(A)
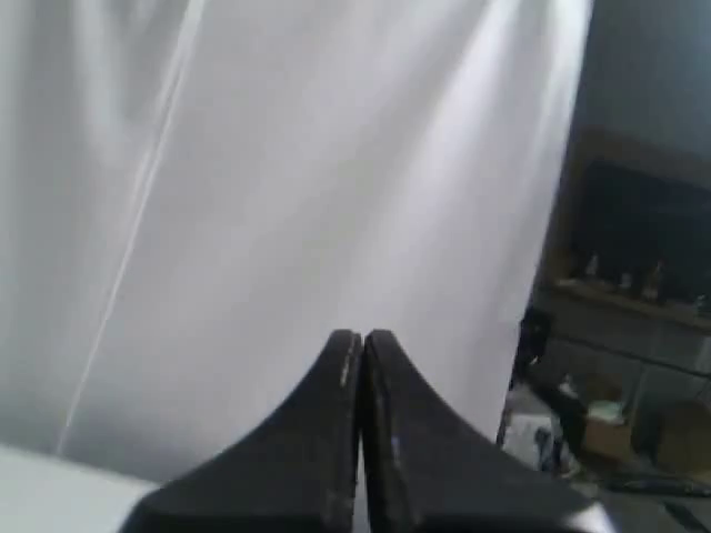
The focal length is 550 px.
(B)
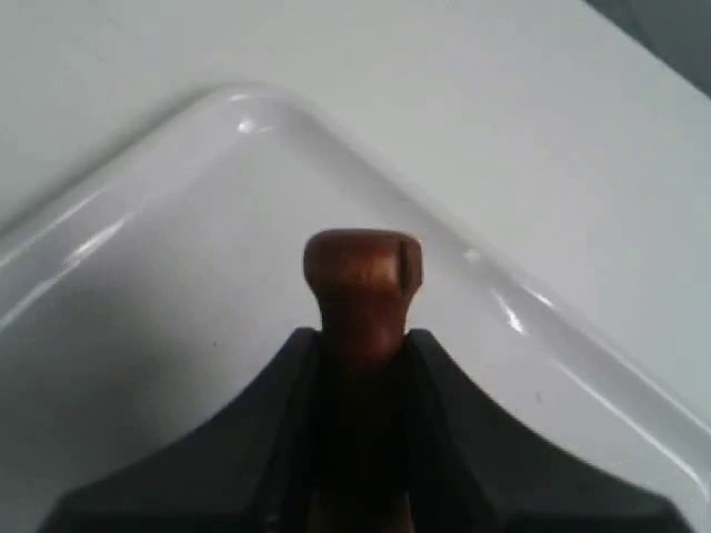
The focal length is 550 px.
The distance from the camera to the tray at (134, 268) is 0.171 m.
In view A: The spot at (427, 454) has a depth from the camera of 0.068 m.
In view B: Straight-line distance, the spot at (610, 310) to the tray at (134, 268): 0.189 m.
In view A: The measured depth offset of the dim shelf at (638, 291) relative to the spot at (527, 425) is 0.620 m.
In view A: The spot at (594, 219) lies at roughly 3.541 m from the camera.
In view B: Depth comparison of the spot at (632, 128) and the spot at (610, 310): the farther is the spot at (632, 128).
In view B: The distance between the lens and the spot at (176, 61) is 0.212 m.
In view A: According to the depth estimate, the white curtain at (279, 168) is 0.829 m from the camera.
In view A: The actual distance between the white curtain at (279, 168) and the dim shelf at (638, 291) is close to 3.376 m.
